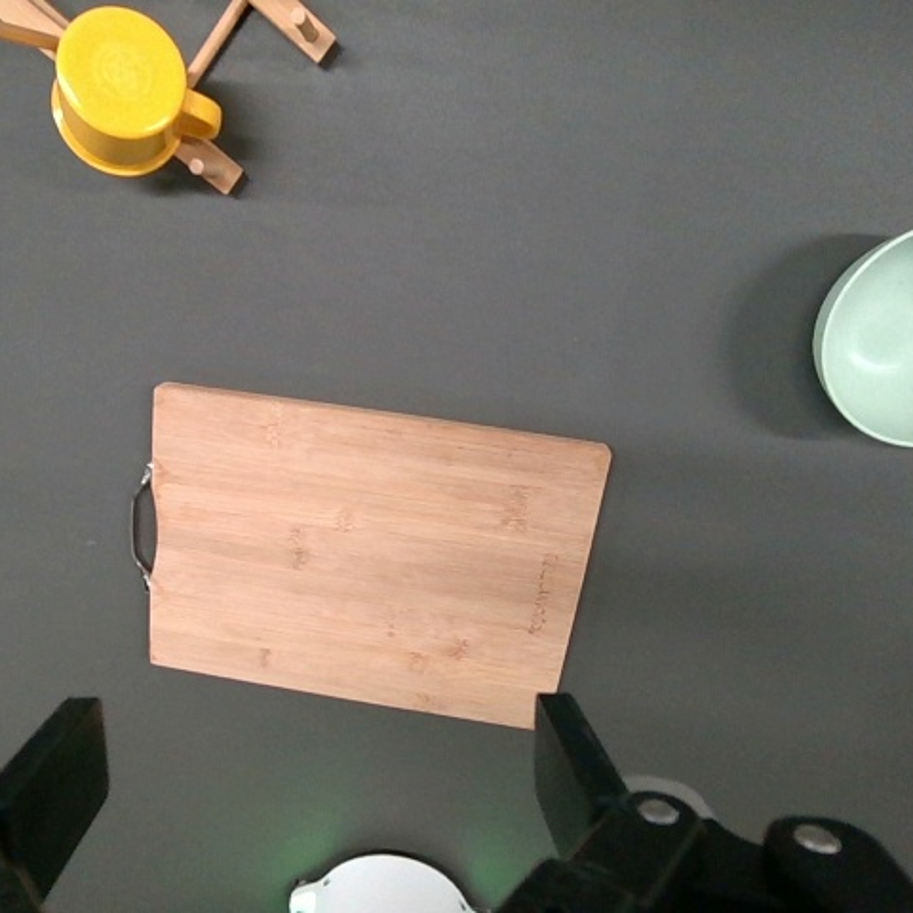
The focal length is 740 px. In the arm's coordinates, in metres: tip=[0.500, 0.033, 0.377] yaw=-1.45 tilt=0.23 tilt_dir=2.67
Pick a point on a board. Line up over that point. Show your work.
Board: at (369, 556)
Where the gripper would land: (424, 402)
Gap right in the picture ≈ -0.041 m
Gap up in the picture ≈ -0.117 m
Picture right, in the arm's axes = (cos(yaw), sin(yaw)) = (cos(-1.45), sin(-1.45)) = (0.121, -0.993)
Picture up, in the arm's axes = (-sin(yaw), cos(yaw)) = (0.993, 0.121)
Move = gap right · picture right + gap up · picture up = -0.041 · (0.121, -0.993) + (-0.117) · (0.993, 0.121) = (-0.121, 0.027) m
Target = tip + move = (0.500, 0.033) + (-0.121, 0.027) = (0.379, 0.060) m
Distance to move = √((-0.121)² + 0.027²) = 0.124 m
Lined up to begin with (within 0.02 m)? 0.124 ≥ 0.02, so no
